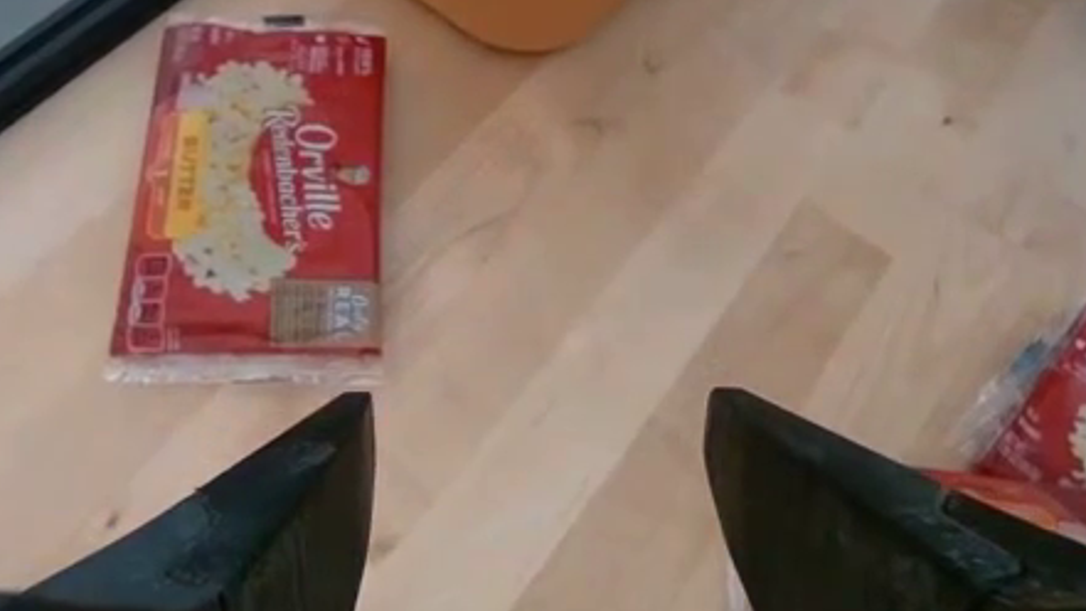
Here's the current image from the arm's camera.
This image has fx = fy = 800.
How wide does the hand have to open to take the red popcorn bag at (252,259) (millimeters)? Roughly is fine. Answer in JSON.
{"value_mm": 101}
